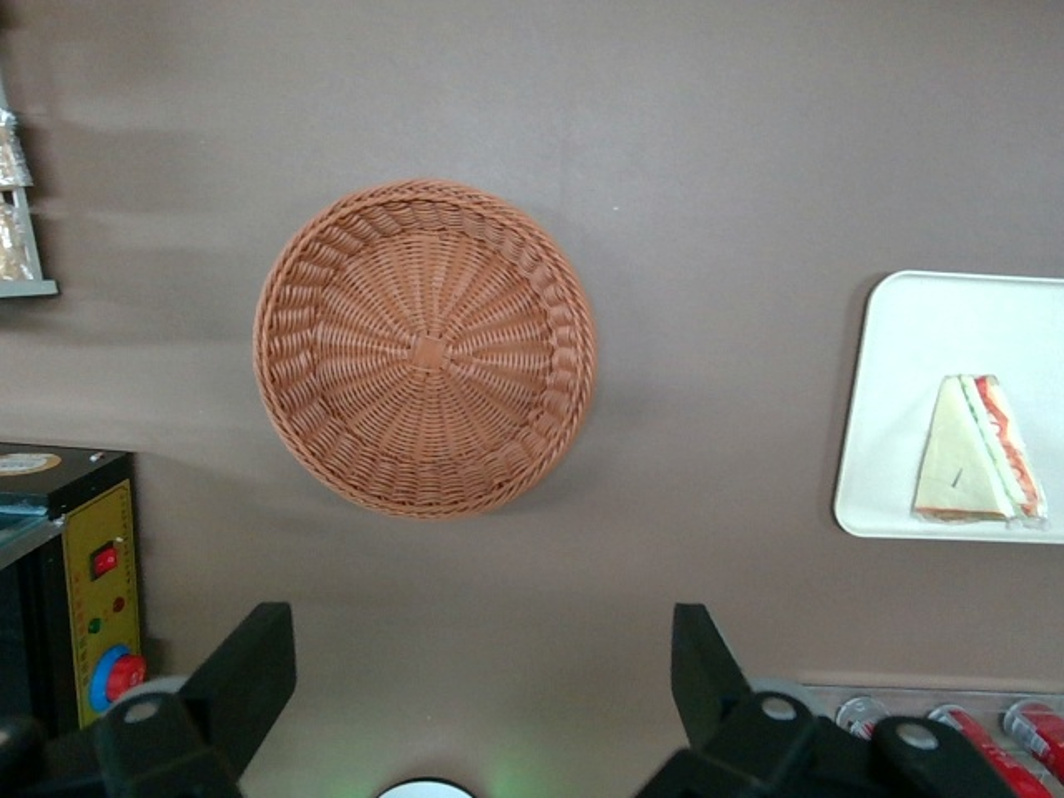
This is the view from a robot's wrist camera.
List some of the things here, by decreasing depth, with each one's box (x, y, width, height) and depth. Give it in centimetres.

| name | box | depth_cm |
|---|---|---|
| gray metal rack | [808, 685, 256, 113] | 71.2 |
| white rectangular tray | [835, 271, 229, 273] | 61.1 |
| round wicker basket | [254, 180, 341, 339] | 59.2 |
| wrapped sandwich | [914, 374, 132, 151] | 57.7 |
| gray metal rack | [0, 78, 58, 220] | 54.6 |

